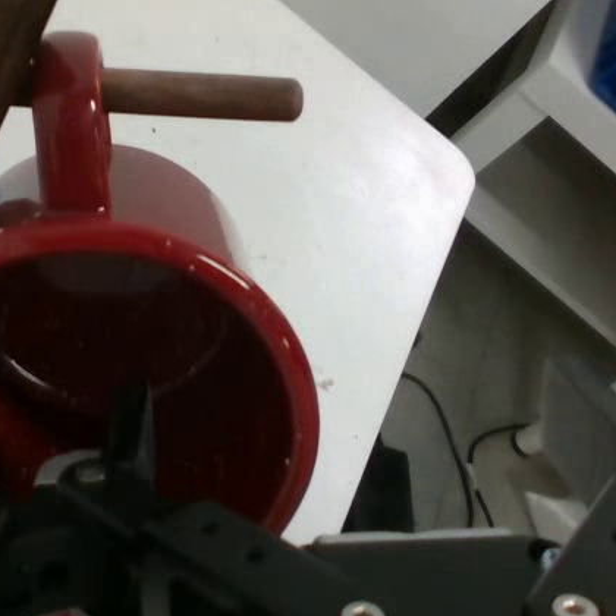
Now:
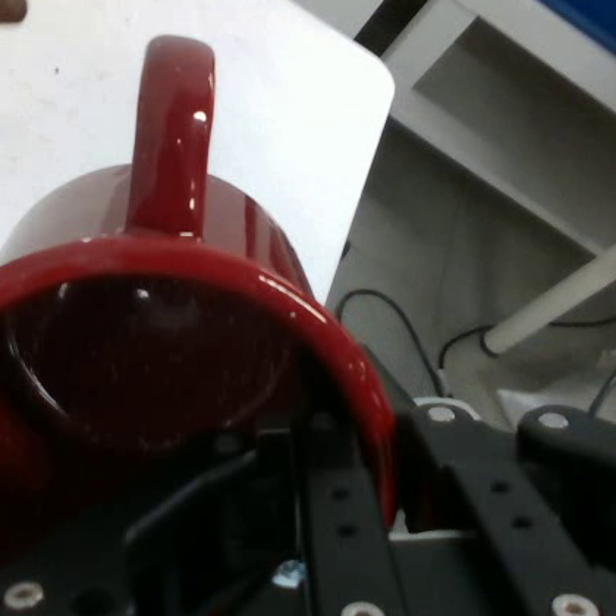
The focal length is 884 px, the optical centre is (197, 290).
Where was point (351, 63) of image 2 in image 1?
[436, 155]
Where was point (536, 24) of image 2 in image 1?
[606, 131]
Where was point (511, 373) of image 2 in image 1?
[539, 476]
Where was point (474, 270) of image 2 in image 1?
[511, 365]
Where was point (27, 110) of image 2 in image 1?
hidden
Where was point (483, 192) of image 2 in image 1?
[526, 287]
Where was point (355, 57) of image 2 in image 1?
[441, 149]
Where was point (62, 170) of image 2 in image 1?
hidden
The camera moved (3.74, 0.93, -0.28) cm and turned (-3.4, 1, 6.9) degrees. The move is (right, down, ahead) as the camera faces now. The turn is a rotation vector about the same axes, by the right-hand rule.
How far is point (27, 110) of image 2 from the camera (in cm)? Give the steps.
In image 1: hidden, so can't triangulate
Depth: about 54.4 cm
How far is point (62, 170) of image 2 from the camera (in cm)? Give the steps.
In image 1: hidden, so can't triangulate
Depth: about 53.3 cm
